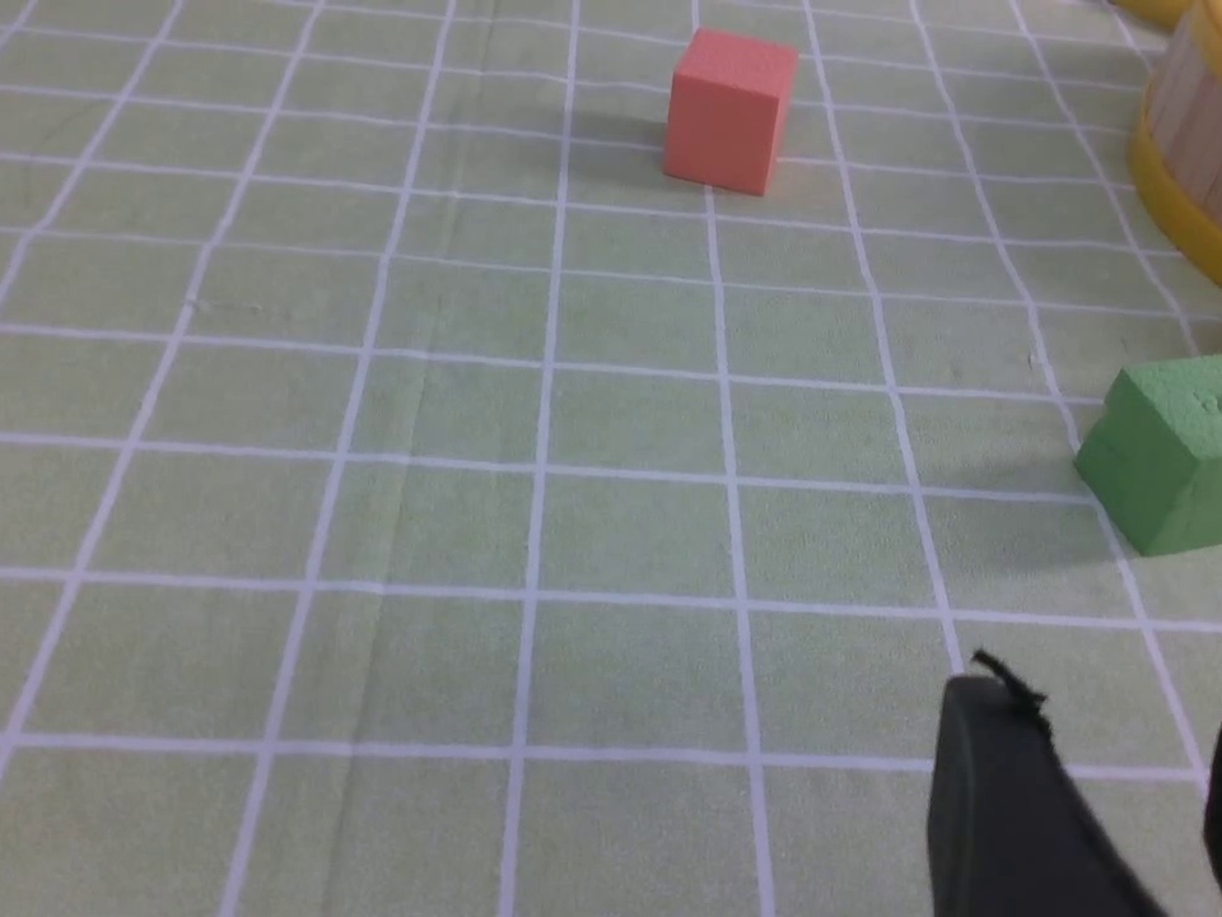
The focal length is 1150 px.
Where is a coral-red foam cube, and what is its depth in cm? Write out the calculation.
Location: (735, 71)
Edge pixels: (670, 99), (784, 122)
Apparent span = sqrt((784 - 670)**2 + (122 - 99)**2) = 116 px
Actual span ~ 3.7 cm
Distance = focal length * actual span / apparent span = 1150 * 3.7 / 116 = 36.7 cm
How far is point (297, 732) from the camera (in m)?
0.226
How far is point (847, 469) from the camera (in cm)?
29.6
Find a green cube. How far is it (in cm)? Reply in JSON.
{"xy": [1198, 447], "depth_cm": 26.6}
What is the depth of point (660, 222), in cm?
36.5
